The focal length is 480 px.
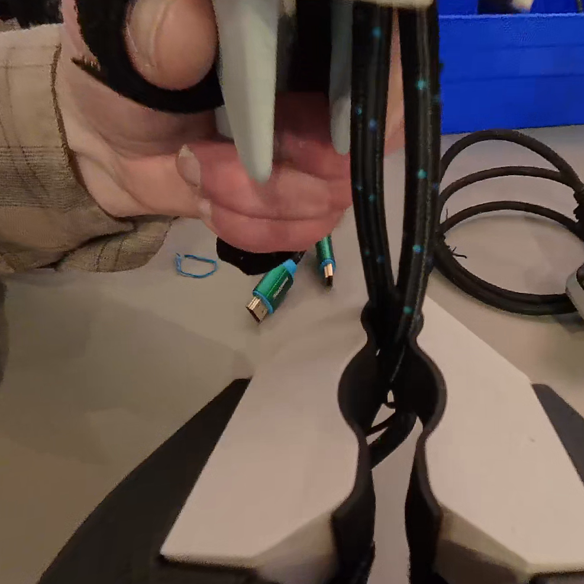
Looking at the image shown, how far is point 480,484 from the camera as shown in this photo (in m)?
0.067

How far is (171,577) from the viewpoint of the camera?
0.063 metres

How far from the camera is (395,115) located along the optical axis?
4.92 inches

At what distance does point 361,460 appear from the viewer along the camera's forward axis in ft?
0.246

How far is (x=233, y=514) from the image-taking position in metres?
0.069

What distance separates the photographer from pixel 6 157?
224 millimetres

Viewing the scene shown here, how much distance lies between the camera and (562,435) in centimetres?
7.3

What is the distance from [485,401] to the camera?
83mm

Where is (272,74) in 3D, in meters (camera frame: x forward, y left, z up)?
(0.096, 0.002, 0.039)

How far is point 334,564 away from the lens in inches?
2.69
